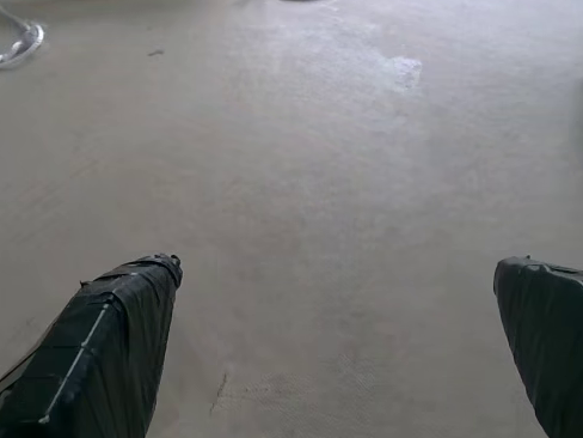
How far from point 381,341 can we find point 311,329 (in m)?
0.022

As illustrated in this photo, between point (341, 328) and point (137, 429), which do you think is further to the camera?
point (341, 328)

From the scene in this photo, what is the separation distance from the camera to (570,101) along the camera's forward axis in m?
0.226

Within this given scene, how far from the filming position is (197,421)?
0.432 ft

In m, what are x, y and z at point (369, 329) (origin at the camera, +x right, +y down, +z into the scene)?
(0.025, 0.035, 0.148)

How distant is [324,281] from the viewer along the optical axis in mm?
161

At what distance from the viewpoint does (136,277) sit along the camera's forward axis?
0.085 metres

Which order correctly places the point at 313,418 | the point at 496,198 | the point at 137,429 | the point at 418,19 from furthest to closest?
the point at 418,19, the point at 496,198, the point at 313,418, the point at 137,429

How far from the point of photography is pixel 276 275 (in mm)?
164

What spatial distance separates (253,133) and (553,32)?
0.186 metres

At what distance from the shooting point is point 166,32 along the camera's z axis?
29.2 centimetres

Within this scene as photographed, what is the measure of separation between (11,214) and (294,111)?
5.18 inches

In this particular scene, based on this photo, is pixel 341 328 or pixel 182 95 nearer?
pixel 341 328

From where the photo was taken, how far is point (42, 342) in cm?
6.3

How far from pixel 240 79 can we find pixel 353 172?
0.303 feet

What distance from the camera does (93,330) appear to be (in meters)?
0.065

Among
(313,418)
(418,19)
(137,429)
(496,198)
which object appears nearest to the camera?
(137,429)

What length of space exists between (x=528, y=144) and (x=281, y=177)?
11.0 cm

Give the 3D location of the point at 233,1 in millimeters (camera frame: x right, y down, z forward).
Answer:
(-39, -144, 314)

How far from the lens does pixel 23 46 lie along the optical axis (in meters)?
0.291

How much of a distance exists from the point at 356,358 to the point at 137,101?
6.87 inches

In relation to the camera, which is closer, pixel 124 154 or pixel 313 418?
pixel 313 418

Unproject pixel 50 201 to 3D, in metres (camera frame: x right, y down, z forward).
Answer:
(-0.100, -0.007, 0.194)
